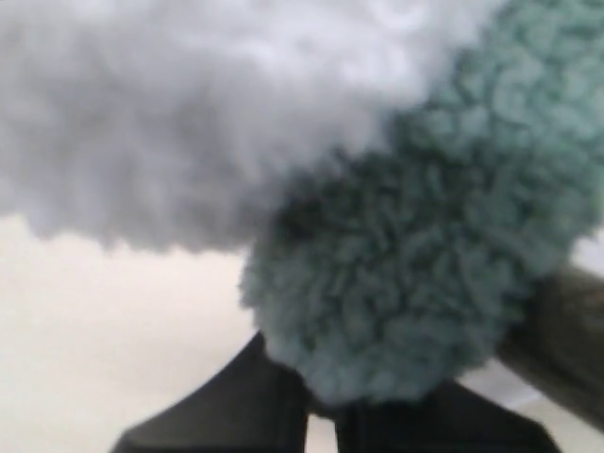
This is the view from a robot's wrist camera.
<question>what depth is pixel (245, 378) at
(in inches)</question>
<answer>2.9 in.</answer>
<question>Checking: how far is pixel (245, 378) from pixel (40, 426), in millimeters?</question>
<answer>240 mm.</answer>
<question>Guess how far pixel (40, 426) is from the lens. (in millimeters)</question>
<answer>252 mm.</answer>
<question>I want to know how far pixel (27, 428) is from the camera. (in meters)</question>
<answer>0.255 m.</answer>
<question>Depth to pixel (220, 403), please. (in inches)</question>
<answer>2.5 in.</answer>
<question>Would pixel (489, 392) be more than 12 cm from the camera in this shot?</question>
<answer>Yes.</answer>
